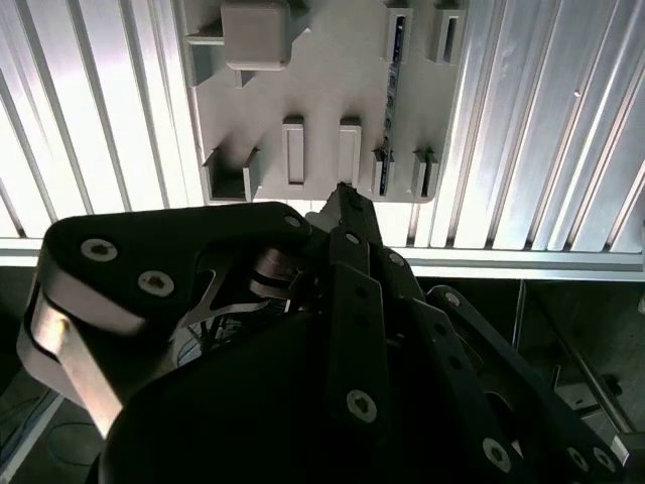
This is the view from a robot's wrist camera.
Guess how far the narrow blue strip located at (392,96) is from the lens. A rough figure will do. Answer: I'd estimate 31 cm.
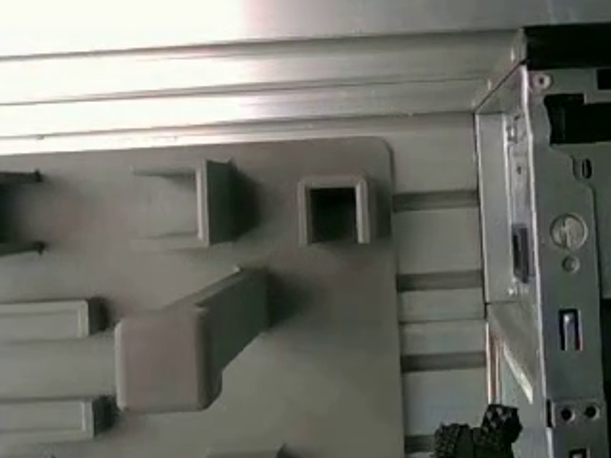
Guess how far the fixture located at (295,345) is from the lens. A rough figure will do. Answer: I'd estimate 38 cm.
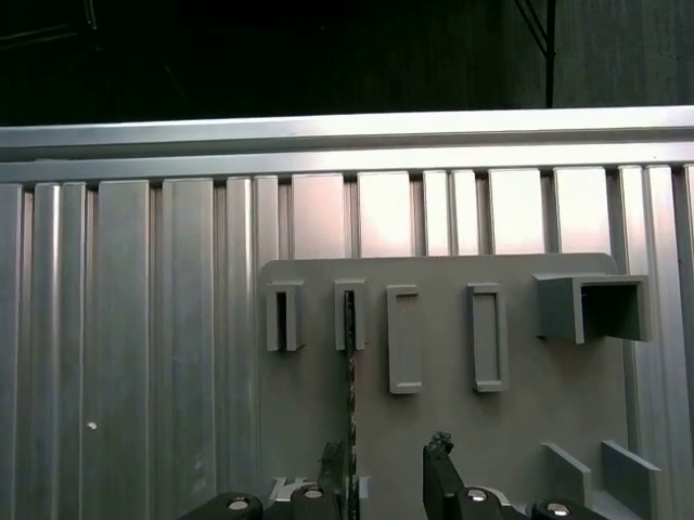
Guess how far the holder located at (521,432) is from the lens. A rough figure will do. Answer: I'd estimate 24 cm.
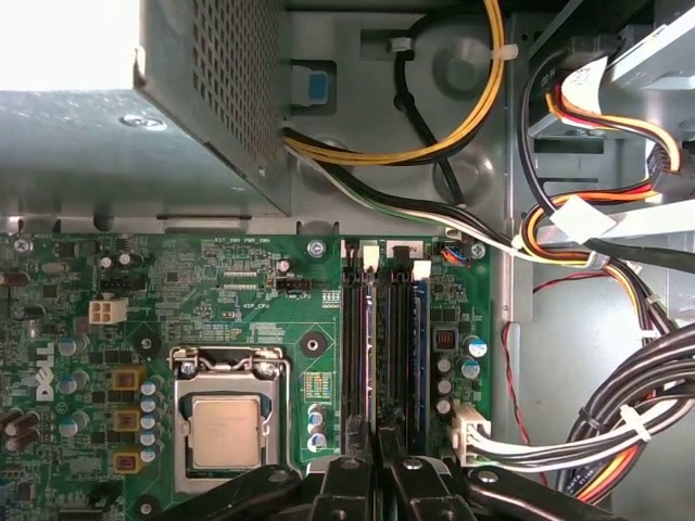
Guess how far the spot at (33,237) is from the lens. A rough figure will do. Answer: I'd estimate 19 cm.
